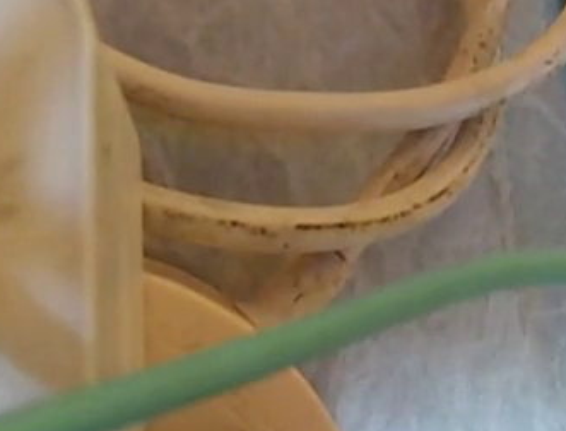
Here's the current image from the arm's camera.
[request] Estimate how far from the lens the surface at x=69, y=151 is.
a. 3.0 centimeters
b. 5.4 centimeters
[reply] b
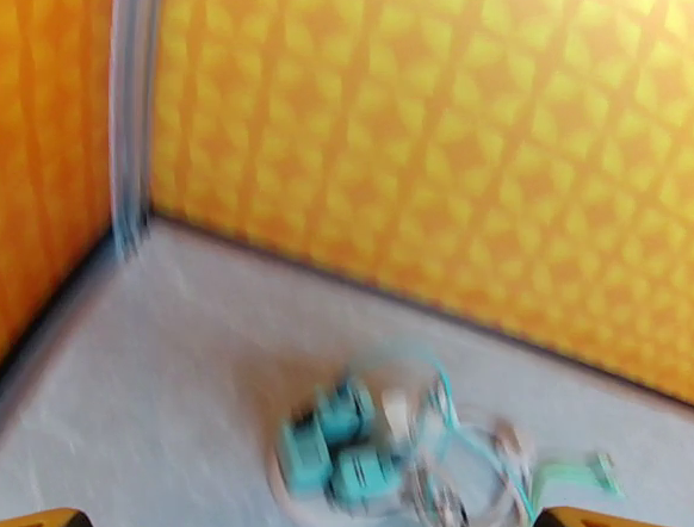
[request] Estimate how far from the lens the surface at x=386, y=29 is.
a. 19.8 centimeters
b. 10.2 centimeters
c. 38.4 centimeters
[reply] c
